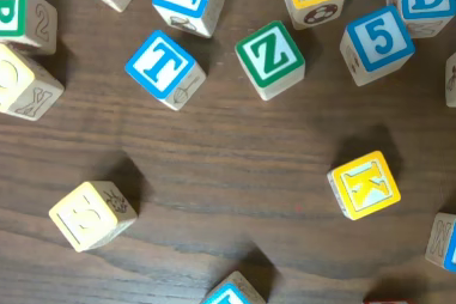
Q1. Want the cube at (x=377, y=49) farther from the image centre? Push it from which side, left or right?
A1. left

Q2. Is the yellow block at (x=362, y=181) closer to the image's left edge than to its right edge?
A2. no

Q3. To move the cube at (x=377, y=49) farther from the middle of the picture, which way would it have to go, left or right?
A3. right

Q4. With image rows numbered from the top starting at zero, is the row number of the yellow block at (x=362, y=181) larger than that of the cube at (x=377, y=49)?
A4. yes

